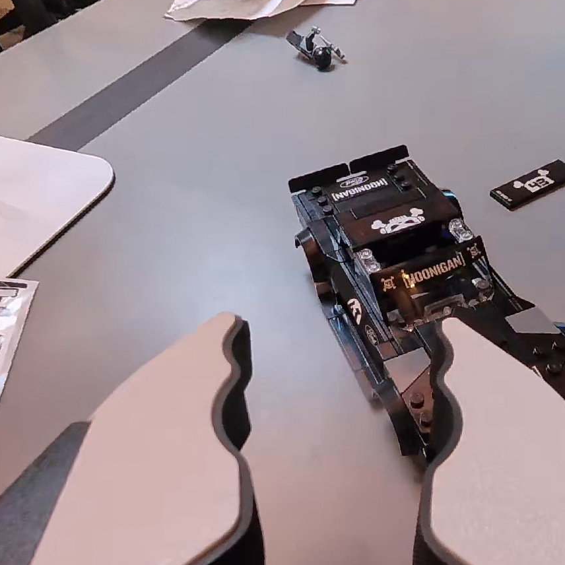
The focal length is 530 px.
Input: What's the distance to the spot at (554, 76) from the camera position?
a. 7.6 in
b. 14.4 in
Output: b.
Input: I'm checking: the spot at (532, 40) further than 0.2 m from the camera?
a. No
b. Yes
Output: b.
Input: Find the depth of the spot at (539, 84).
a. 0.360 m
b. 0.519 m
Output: a.
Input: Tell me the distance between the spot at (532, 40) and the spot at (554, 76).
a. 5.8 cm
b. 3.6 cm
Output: a.
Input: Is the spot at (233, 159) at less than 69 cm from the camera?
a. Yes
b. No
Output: a.
